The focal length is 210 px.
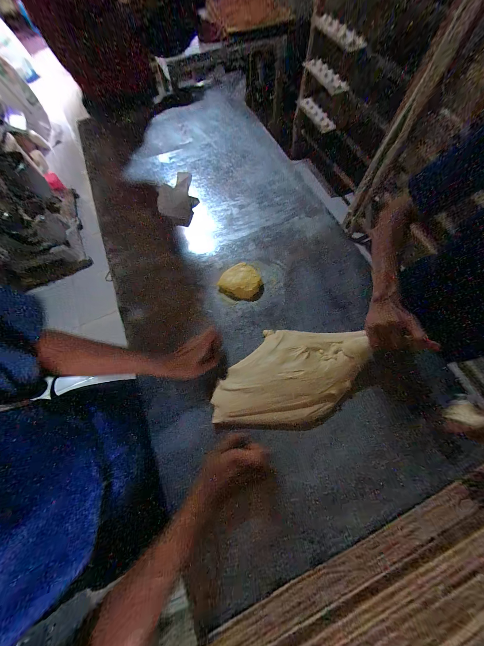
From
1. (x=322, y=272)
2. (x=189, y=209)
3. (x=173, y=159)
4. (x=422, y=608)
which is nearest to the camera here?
(x=422, y=608)

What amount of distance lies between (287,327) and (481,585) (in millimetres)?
423

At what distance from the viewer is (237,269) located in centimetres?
53.2

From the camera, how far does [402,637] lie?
0.235 m

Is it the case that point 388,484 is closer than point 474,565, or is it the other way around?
point 474,565

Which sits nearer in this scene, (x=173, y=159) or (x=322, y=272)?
(x=322, y=272)

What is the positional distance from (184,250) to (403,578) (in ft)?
2.640

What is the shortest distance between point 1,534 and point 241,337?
0.465 m

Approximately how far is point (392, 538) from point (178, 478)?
1.198 ft

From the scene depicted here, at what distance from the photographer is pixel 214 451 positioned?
415 mm

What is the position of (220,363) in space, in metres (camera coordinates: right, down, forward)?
(-0.047, 0.085, 0.453)

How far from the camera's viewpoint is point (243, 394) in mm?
427

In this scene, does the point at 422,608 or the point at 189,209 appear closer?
the point at 422,608

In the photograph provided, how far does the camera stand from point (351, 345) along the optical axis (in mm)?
441

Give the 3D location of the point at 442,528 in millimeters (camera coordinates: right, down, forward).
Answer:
(307, 314, 325)

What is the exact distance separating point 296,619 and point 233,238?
72.6 cm

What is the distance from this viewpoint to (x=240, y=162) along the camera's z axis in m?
0.710

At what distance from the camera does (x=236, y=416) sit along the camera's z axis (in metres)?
0.423

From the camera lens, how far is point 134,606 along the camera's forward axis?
28.0 centimetres

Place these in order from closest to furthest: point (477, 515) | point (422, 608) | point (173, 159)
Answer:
point (422, 608) < point (477, 515) < point (173, 159)

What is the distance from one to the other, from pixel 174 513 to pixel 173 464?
70 millimetres

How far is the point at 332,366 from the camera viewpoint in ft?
1.429

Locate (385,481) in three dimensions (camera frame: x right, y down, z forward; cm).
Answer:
(25.6, 28.4, 37.9)
